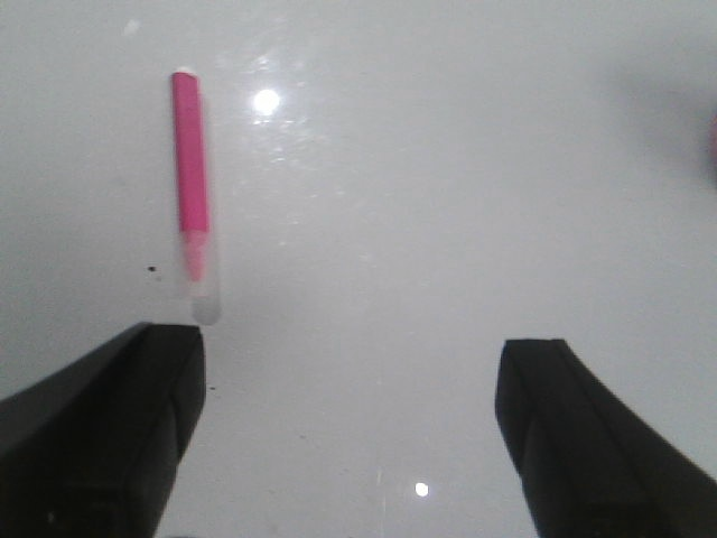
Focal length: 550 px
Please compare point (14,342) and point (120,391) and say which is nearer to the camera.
Point (120,391).
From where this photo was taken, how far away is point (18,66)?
12.8 inches.
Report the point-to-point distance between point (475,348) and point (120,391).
9.0 inches.
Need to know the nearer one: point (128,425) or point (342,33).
Point (128,425).
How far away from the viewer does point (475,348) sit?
11.4 inches.
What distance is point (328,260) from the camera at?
11.8 inches.
